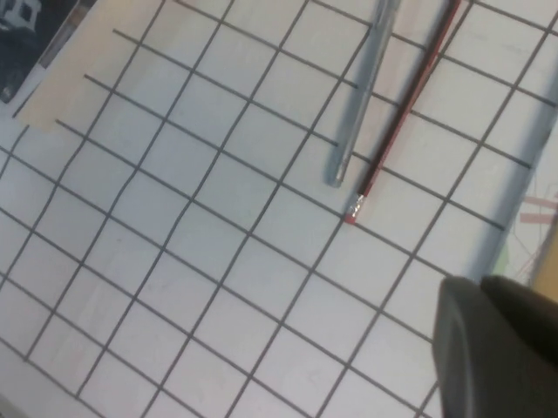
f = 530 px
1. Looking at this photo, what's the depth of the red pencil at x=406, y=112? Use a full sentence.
The camera is separated from the red pencil at x=406, y=112 by 338 mm.
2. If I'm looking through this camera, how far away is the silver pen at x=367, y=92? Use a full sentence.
In camera coordinates, the silver pen at x=367, y=92 has a depth of 348 mm.
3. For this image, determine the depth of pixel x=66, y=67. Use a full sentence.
Measured from the camera, pixel x=66, y=67 is 370 mm away.
